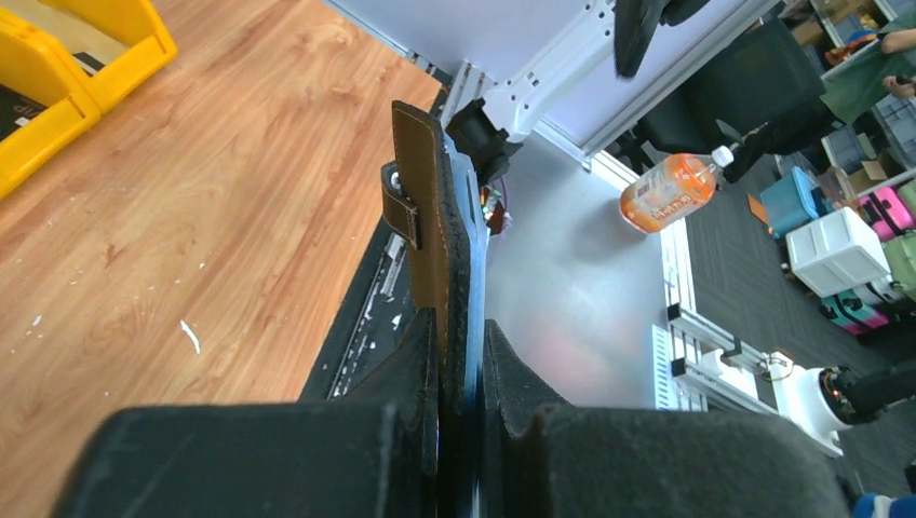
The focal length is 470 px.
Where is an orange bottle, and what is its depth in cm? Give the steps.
Pixel: (675, 188)
Opposite edges: (663, 161), (693, 211)
Size in pixels = √((693 − 663)² + (211 − 161)²) = 58 px
True size ≈ 10.3 cm
Depth = focal length × true size ÷ size in pixels = 470 × 10.3 ÷ 58 = 83.5 cm
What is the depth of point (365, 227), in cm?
56.9
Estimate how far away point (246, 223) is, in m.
0.49
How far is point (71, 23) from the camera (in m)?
0.48
